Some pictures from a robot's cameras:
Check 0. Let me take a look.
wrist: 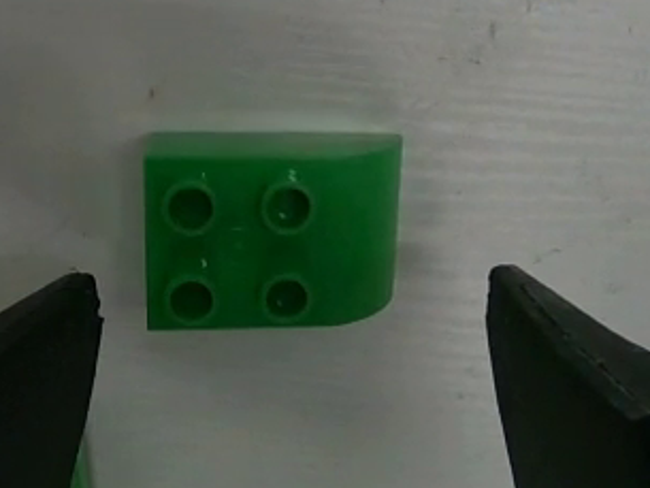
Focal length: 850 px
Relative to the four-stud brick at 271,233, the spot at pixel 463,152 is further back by 1in.
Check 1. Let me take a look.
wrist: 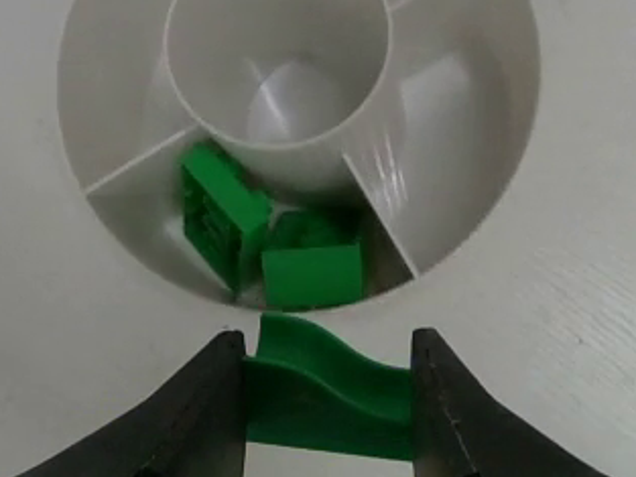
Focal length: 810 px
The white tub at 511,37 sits 10in from the camera.
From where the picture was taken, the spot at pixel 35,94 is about 14in away.
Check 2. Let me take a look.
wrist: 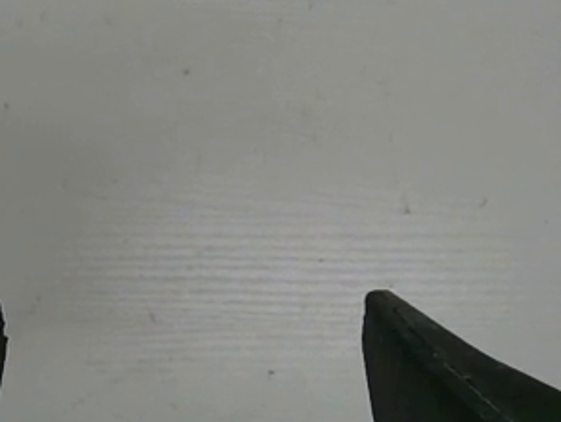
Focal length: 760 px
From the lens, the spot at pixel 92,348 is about 13in away.
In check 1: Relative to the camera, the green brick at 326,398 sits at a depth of 6in.
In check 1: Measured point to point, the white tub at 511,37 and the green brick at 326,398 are 6in apart.
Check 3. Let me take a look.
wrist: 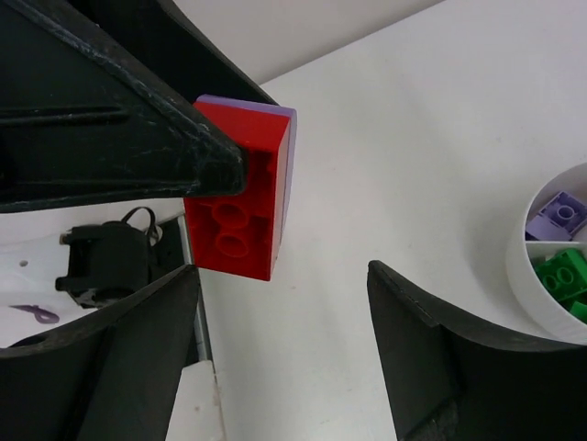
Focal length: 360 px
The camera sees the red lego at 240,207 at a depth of 5in.
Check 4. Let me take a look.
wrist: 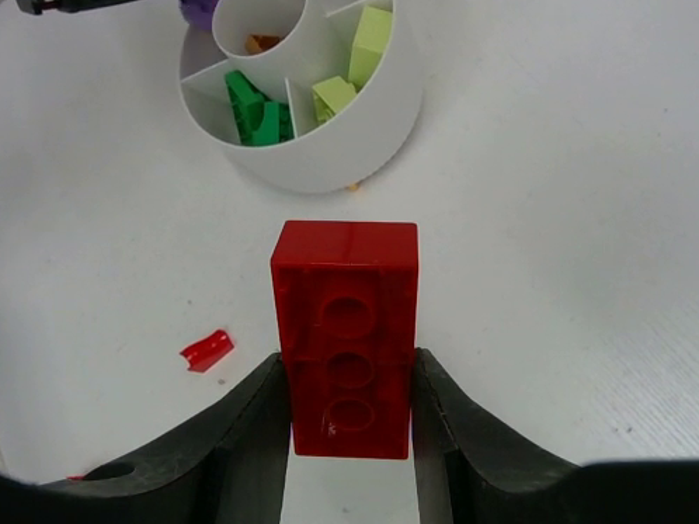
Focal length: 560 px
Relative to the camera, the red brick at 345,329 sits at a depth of 5in.
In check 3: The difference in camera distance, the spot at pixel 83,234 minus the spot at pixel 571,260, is 3in.
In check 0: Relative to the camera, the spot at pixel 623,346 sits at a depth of 4in.
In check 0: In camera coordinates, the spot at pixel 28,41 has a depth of 6in.
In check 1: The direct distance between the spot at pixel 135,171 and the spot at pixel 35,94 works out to 5in.
